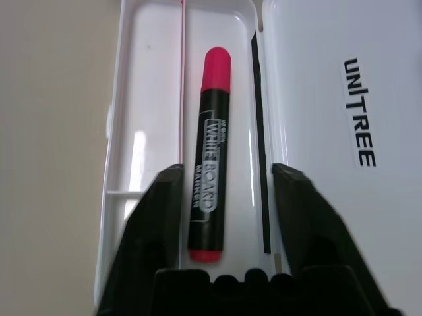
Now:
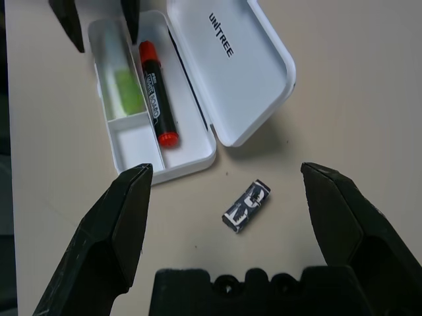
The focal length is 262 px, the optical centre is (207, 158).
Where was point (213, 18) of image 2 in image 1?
[355, 70]
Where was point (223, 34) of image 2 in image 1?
[364, 114]
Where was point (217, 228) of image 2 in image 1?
out of view
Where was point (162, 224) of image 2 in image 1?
out of view
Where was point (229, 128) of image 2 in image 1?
hidden
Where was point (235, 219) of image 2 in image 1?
out of view
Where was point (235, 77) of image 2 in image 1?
[363, 214]
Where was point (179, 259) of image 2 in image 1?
out of view
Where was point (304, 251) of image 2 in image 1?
out of view
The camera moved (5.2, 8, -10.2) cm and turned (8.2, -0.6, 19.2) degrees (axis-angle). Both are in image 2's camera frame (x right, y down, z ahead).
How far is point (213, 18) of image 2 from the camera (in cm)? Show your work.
Match in image 1: (355, 70)
Lens distortion: small
Without the rotation = (355, 70) rotated by (-8.2, 0.6, -19.2) degrees = (322, 67)
Shift in x = 322 - 213 = 109 px
Pixels from centre = 322 - 207 = 115 px
Depth = (focal length × move right - pixels from centre × move ahead) / shift = (262 × 5.2 - 115 × (-10.2)) / 109 = (1362.4 - (-1173)) / 109 = 2535.4 / 109 = 23.3 cm
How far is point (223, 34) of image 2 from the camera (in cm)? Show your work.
Match in image 1: (364, 114)
Lens distortion: small
Without the rotation = (364, 114) rotated by (-8.2, 0.6, -19.2) degrees = (347, 103)
Shift in x = 347 - 223 = 124 px
Pixels from centre = 347 - 207 = 140 px
Depth = (focal length × move right - pixels from centre × move ahead) / shift = (262 × 5.2 - 140 × (-10.2)) / 124 = (1362.4 - (-1428)) / 124 = 2790.4 / 124 = 22.5 cm
